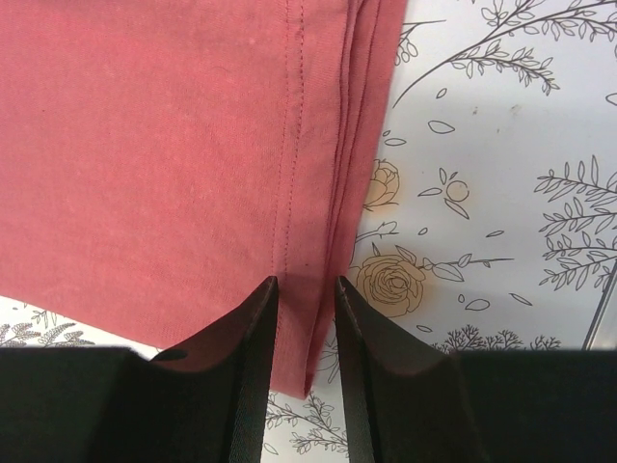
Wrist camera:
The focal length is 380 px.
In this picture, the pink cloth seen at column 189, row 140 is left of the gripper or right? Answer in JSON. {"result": "left"}
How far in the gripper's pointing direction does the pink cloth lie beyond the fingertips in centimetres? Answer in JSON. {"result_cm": 4.6}
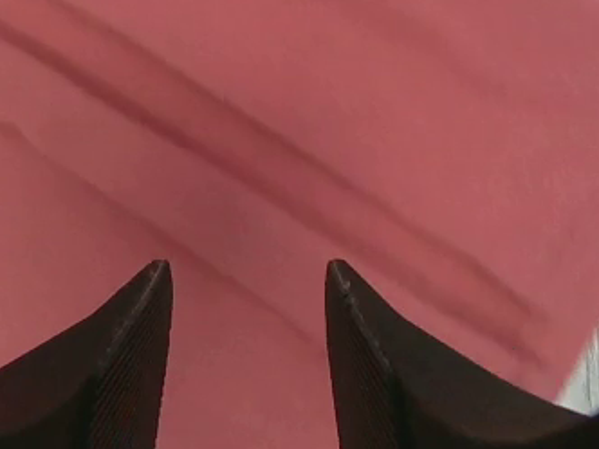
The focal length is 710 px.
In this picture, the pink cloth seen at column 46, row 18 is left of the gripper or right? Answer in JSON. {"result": "left"}
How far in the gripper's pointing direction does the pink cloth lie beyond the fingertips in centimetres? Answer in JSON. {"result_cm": 10.8}
